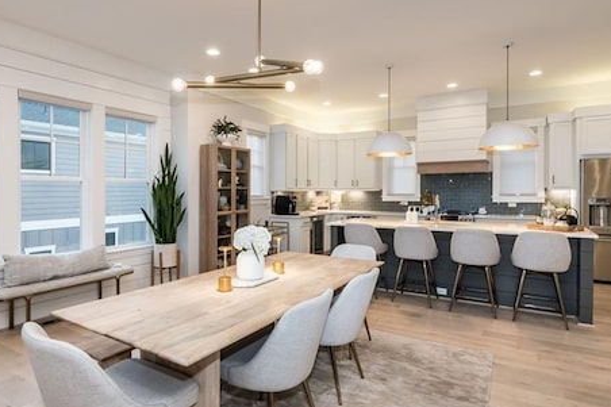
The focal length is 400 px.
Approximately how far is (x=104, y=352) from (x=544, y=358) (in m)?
3.19

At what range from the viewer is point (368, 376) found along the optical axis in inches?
111

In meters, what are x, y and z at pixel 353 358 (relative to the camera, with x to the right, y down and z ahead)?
(0.37, 1.21, 3.07)

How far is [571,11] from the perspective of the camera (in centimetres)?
365

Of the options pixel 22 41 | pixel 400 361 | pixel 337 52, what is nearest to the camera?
pixel 400 361

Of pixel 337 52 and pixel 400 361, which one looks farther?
pixel 337 52

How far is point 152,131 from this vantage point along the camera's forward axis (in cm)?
512

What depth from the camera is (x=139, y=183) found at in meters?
4.98

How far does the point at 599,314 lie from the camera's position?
4.34 m

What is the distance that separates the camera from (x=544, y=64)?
16.8 feet

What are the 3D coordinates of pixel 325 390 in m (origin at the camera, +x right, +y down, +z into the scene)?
(0.13, 1.24, 2.61)

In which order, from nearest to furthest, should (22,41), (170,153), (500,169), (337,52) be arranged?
(22,41), (337,52), (170,153), (500,169)

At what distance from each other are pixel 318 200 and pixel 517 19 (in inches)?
196

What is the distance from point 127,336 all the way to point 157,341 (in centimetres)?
15

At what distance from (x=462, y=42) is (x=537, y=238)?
6.96 ft

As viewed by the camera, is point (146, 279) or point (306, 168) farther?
point (306, 168)

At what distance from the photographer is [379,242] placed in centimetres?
479

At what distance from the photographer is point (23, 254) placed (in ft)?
12.1

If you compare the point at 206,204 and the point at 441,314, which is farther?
the point at 206,204

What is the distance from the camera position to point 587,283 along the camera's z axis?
3989mm

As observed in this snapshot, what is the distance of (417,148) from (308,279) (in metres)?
4.49

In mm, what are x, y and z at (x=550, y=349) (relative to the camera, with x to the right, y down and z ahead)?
(2034, 1220, 3386)

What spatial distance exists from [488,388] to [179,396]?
2.09 metres
